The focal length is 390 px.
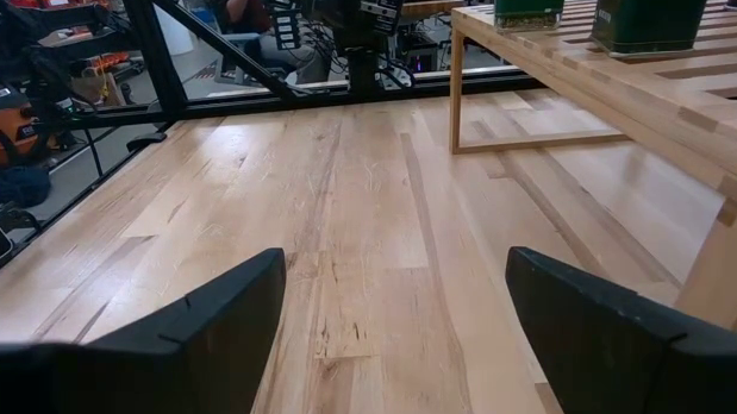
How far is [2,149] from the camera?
278.1 cm

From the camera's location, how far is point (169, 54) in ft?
2.345

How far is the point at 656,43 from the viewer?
0.174 m

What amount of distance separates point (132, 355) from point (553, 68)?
0.221 metres

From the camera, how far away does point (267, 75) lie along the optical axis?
710 millimetres

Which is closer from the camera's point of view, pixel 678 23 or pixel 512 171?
pixel 678 23

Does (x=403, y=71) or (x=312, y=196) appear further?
(x=403, y=71)

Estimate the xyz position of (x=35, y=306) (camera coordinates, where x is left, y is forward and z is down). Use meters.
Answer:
(0.282, 0.318, 0.084)

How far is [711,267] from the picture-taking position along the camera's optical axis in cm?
11.7

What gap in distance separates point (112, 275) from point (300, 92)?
49.2 cm

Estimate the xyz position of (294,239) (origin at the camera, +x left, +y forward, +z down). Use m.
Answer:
(0.071, 0.370, 0.031)

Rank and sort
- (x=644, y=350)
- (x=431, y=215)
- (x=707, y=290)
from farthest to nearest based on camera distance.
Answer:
(x=431, y=215) → (x=707, y=290) → (x=644, y=350)

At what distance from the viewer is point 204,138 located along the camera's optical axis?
0.643m

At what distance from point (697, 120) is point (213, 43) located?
720 mm

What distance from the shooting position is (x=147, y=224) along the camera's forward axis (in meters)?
0.420

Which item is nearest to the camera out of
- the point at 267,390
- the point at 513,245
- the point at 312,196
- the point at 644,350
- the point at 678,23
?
the point at 644,350

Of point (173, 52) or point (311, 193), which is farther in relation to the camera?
point (173, 52)

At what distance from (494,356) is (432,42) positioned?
9.939 ft

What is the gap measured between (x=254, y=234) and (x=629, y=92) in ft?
1.075

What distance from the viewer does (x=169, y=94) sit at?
728mm

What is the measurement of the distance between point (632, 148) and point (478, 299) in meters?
0.328

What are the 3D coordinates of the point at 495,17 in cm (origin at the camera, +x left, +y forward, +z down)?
(-8.9, 27.0, -13.3)

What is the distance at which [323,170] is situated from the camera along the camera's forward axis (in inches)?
19.41
